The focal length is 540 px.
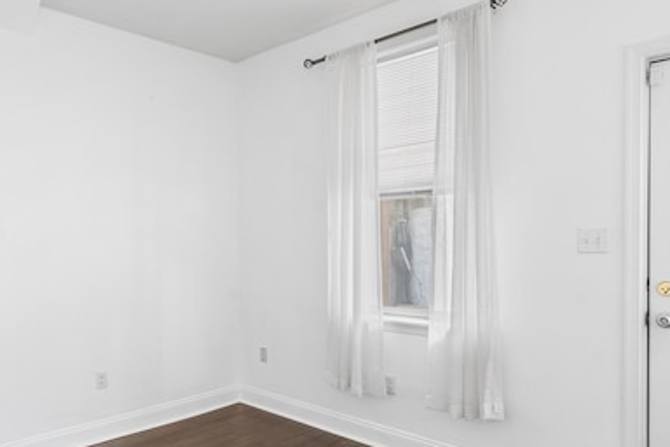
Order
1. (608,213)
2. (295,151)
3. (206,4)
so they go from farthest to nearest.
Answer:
1. (295,151)
2. (206,4)
3. (608,213)

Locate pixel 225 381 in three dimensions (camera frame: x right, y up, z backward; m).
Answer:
(-0.92, -1.31, -4.43)

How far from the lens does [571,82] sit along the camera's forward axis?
116 inches

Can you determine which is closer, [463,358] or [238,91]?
[463,358]

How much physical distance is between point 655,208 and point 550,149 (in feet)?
1.76

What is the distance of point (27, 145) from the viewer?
3.19 m

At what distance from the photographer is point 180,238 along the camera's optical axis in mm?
4116

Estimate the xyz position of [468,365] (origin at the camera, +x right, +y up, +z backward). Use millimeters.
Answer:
(712, -785, -3153)

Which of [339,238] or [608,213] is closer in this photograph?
[608,213]

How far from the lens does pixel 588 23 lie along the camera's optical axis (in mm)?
2905

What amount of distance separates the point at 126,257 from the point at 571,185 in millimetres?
2821

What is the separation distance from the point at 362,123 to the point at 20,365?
8.78 ft

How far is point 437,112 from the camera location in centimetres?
334

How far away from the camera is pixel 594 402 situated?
290 cm

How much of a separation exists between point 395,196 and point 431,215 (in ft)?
1.25

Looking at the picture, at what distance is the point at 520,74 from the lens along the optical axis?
122 inches

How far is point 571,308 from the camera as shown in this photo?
9.71 ft

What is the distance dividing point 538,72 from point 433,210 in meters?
0.90

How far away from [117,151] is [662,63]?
3.19 meters

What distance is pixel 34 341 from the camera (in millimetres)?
3202

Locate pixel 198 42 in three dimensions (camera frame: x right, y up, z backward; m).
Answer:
(-1.07, 1.39, -4.08)

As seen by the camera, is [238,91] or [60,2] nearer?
[60,2]

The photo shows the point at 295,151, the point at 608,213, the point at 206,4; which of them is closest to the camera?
the point at 608,213
